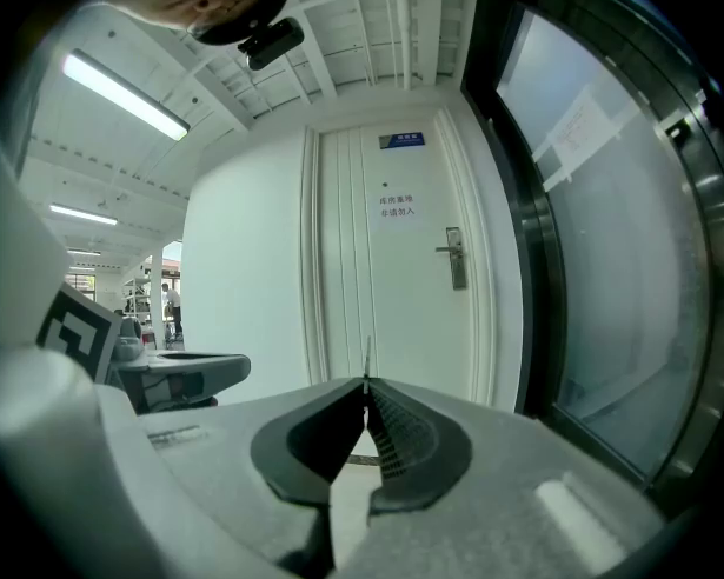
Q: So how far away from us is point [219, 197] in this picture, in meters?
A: Maybe 1.147 m.
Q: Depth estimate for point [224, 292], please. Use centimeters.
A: Point [224, 292] sits about 109.0 cm away.
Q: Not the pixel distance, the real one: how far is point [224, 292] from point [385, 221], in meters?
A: The distance is about 1.187 m.
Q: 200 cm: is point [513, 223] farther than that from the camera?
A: No
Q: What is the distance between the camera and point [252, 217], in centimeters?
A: Point [252, 217] sits about 105.6 cm away.
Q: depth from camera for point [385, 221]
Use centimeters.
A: Its depth is about 92.0 cm.
